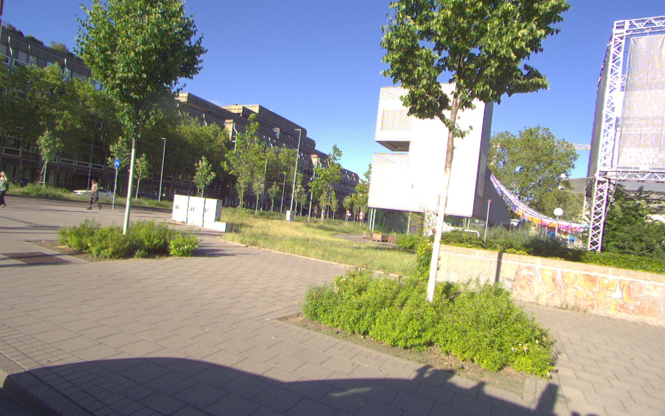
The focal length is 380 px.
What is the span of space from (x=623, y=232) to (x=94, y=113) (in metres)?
62.8

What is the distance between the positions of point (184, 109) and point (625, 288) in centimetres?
1017

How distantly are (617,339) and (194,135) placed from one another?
7594 centimetres

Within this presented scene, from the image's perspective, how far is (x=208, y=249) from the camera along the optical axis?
403 inches

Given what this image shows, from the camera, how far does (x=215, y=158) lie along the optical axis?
257ft

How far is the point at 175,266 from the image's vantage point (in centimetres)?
744

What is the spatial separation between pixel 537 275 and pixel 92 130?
213 feet

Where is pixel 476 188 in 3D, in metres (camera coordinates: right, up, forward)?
(12.02, 1.56, 31.87)

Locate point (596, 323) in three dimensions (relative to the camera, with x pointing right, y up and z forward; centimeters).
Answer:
(469, -196, 670)

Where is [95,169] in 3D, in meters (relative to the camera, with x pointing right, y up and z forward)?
(-40.99, 6.39, 66.16)

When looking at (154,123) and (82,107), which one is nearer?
(154,123)

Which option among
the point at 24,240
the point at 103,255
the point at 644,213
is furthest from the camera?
the point at 644,213

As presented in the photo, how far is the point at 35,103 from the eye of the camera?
51.4 meters

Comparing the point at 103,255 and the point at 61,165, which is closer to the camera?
the point at 103,255

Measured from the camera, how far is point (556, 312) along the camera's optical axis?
722cm

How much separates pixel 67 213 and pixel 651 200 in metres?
24.7

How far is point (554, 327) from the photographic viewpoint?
597 cm

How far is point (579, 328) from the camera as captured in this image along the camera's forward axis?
6182 millimetres

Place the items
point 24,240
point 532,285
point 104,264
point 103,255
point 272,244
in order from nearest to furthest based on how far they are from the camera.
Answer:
point 104,264 < point 103,255 < point 532,285 < point 24,240 < point 272,244

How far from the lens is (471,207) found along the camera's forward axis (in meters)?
31.4

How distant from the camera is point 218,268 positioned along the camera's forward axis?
25.2 ft

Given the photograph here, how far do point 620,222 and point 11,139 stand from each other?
63541 mm

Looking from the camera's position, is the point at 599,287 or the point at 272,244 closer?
the point at 599,287
